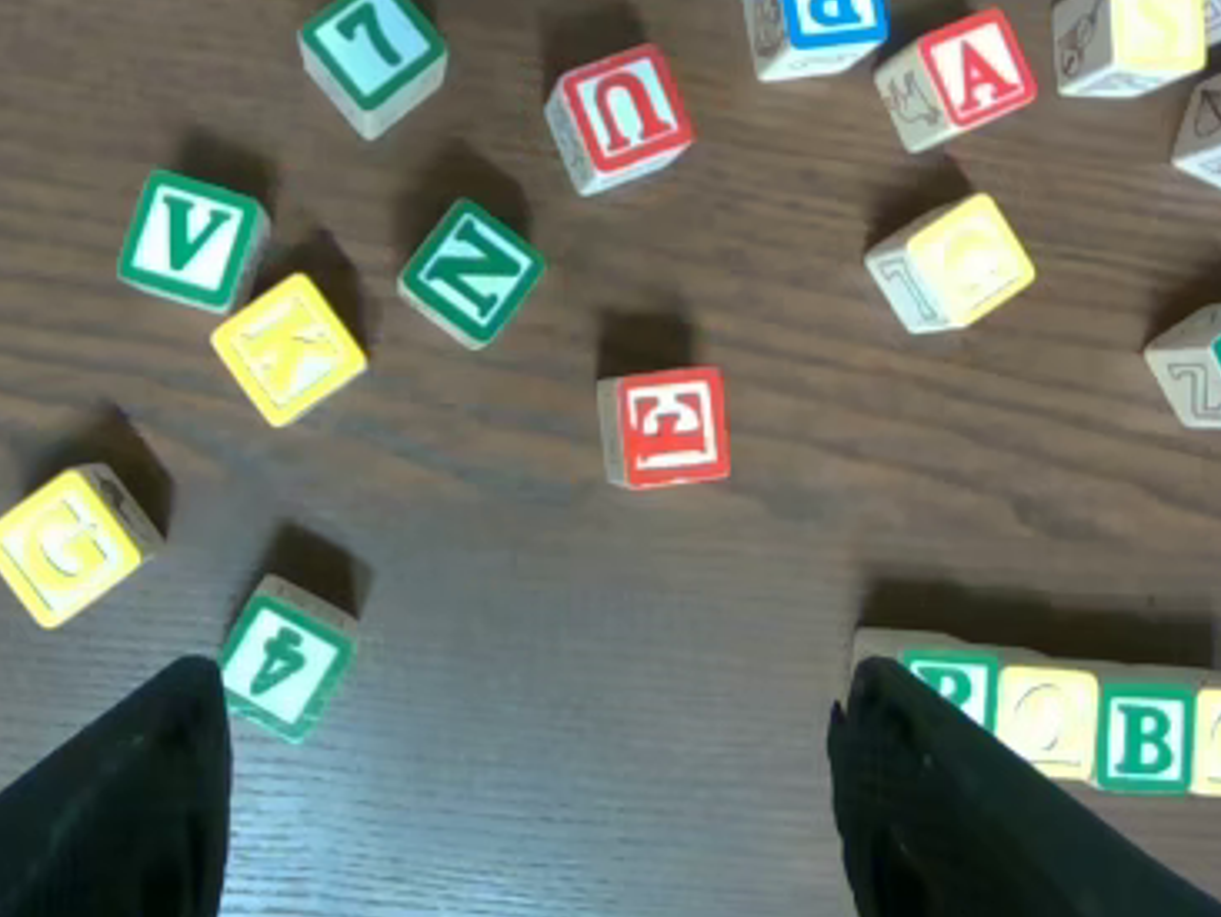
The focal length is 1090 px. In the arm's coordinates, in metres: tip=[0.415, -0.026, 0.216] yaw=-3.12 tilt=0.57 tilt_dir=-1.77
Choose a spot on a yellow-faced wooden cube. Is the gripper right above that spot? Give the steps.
Yellow-faced wooden cube: pixel (75, 538)
Spot straight below the gripper: (413, 529)
Error right in the image ≈ -0.086 m
Error up in the image ≈ 0.000 m
Image right, in the arm's axes = (cos(yaw), sin(yaw)) = (cos(-3.12), sin(-3.12)) = (-1.000, -0.022)
Image up, in the arm's axes = (-sin(yaw), cos(yaw)) = (0.022, -1.000)
Move = error right × image right + error up × image up = -0.086 × (-1.000, -0.022) + 0.000 × (0.022, -1.000) = (0.086, 0.002) m
Goal = tip + move = (0.415, -0.026) + (0.086, 0.002) = (0.501, -0.024) m
Distance to move = √(0.086² + 0.002²) = 0.086 m
Lined up (within 0.02 m)? 0.086 ≥ 0.02, so no
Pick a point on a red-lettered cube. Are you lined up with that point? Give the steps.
Red-lettered cube: pixel (618, 115)
Spot straight below the gripper: (413, 529)
Error right in the image ≈ 0.053 m
Error up in the image ≈ 0.116 m
Image right, in the arm's axes = (cos(yaw), sin(yaw)) = (cos(-3.12), sin(-3.12)) = (-1.000, -0.022)
Image up, in the arm's axes = (-sin(yaw), cos(yaw)) = (0.022, -1.000)
Move = error right × image right + error up × image up = 0.053 × (-1.000, -0.022) + 0.116 × (0.022, -1.000) = (-0.050, -0.117) m
Goal = tip + move = (0.415, -0.026) + (-0.050, -0.117) = (0.365, -0.143) m
Distance to move = √((-0.050)² + (-0.117)²) = 0.127 m
Lined up (within 0.02 m)? 0.127 ≥ 0.02, so no
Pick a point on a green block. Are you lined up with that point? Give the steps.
Green block: pixel (468, 281)
Spot straight below the gripper: (413, 529)
Error right in the image ≈ 0.012 m
Error up in the image ≈ 0.068 m
Image right, in the arm's axes = (cos(yaw), sin(yaw)) = (cos(-3.12), sin(-3.12)) = (-1.000, -0.022)
Image up, in the arm's axes = (-sin(yaw), cos(yaw)) = (0.022, -1.000)
Move = error right × image right + error up × image up = 0.012 × (-1.000, -0.022) + 0.068 × (0.022, -1.000) = (-0.011, -0.068) m
Goal = tip + move = (0.415, -0.026) + (-0.011, -0.068) = (0.404, -0.094) m
Distance to move = √((-0.011)² + (-0.068)²) = 0.069 m
Lined up (within 0.02 m)? 0.069 ≥ 0.02, so no
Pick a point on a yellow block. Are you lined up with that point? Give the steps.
Yellow block: pixel (291, 351)
Spot straight below the gripper: (413, 529)
Error right in the image ≈ -0.034 m
Error up in the image ≈ 0.049 m
Image right, in the arm's axes = (cos(yaw), sin(yaw)) = (cos(-3.12), sin(-3.12)) = (-1.000, -0.022)
Image up, in the arm's axes = (-sin(yaw), cos(yaw)) = (0.022, -1.000)
Move = error right × image right + error up × image up = -0.034 × (-1.000, -0.022) + 0.049 × (0.022, -1.000) = (0.035, -0.048) m
Goal = tip + move = (0.415, -0.026) + (0.035, -0.048) = (0.450, -0.074) m
Distance to move = √(0.035² + (-0.048)²) = 0.059 m
Lined up (within 0.02 m)? 0.059 ≥ 0.02, so no
